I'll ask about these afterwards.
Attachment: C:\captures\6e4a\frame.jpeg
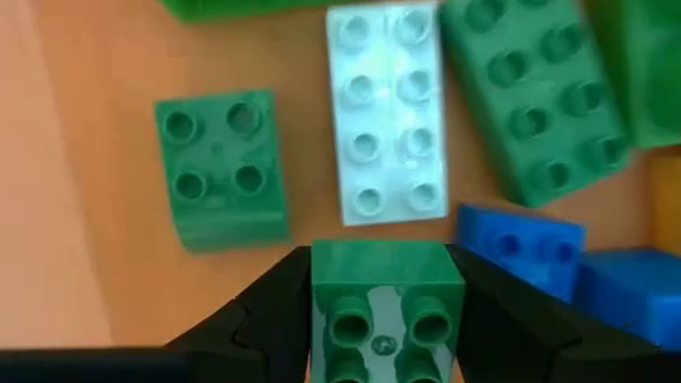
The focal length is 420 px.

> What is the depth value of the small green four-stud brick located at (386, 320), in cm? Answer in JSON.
{"answer_cm": 8.7}
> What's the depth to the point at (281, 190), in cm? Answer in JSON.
{"answer_cm": 11.6}
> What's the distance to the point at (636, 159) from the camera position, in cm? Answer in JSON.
{"answer_cm": 13.8}
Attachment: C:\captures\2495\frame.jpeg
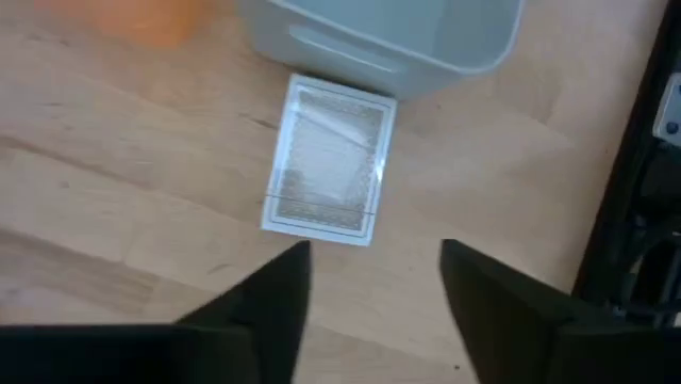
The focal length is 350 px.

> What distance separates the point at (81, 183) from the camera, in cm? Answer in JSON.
{"answer_cm": 19.7}
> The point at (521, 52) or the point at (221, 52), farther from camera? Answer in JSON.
{"answer": "point at (521, 52)"}
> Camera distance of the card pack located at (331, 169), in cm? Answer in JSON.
{"answer_cm": 23.0}
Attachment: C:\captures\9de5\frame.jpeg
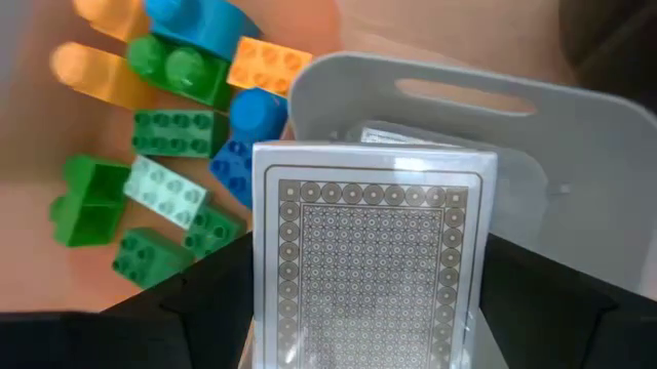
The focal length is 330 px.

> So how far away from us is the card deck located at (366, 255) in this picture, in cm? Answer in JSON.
{"answer_cm": 9.2}
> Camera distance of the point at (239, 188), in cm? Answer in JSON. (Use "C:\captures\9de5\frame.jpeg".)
{"answer_cm": 20.6}
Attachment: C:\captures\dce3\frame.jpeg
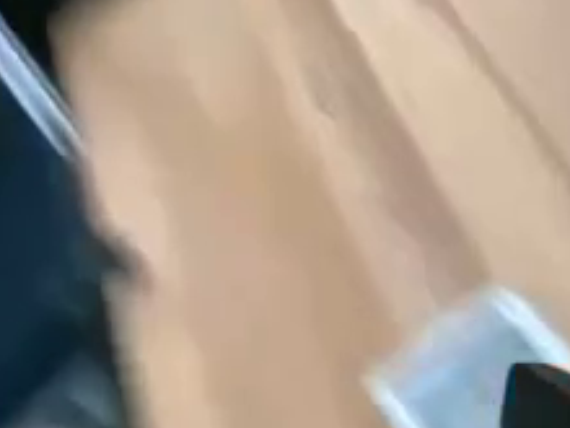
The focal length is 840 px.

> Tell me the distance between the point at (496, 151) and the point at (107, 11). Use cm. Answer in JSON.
{"answer_cm": 32.3}
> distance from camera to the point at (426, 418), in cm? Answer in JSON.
{"answer_cm": 32.4}
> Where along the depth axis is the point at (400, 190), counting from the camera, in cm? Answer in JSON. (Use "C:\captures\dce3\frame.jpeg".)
{"answer_cm": 39.6}
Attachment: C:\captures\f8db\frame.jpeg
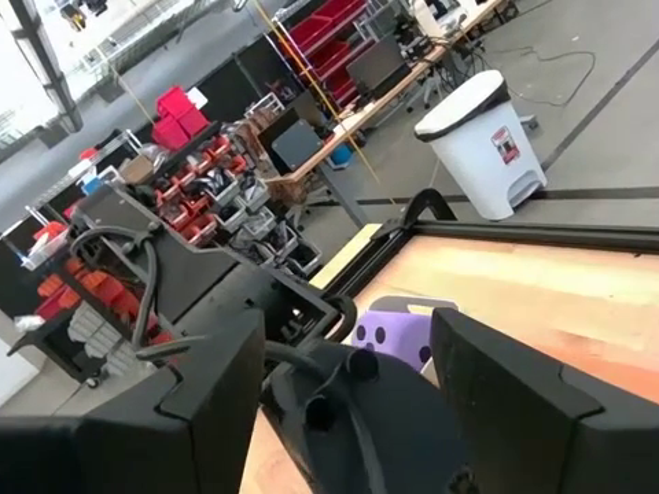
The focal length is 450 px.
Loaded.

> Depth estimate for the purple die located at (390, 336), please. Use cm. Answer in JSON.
{"answer_cm": 43.3}
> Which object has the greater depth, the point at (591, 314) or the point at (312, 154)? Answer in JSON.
{"answer": "point at (312, 154)"}
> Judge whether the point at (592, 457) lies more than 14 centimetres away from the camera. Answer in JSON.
{"answer": false}
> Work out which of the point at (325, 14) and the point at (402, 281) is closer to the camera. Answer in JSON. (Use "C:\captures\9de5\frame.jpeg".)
{"answer": "point at (402, 281)"}
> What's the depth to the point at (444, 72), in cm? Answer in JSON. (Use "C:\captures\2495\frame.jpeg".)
{"answer_cm": 16.2}
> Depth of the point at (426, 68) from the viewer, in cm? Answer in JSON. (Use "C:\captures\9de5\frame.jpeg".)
{"answer_cm": 12.8}
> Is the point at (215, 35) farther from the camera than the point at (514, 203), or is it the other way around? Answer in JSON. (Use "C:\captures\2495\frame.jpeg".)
{"answer": "point at (514, 203)"}
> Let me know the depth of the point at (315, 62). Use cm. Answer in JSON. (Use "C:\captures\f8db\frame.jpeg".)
{"answer_cm": 445.0}
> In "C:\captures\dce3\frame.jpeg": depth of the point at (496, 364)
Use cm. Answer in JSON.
{"answer_cm": 32.0}
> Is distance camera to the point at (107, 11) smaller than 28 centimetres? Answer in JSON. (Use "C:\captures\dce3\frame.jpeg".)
{"answer": false}
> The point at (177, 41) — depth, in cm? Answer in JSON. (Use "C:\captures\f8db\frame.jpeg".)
{"answer_cm": 437.7}
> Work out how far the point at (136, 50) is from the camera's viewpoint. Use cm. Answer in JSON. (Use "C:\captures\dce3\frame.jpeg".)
{"answer_cm": 55.3}
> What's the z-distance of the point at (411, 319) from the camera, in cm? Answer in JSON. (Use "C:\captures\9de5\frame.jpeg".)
{"answer_cm": 9.4}
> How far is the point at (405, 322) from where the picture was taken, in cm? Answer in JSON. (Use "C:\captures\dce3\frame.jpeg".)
{"answer_cm": 36.6}
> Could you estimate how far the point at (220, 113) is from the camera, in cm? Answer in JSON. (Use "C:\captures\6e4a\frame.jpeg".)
{"answer_cm": 11.2}
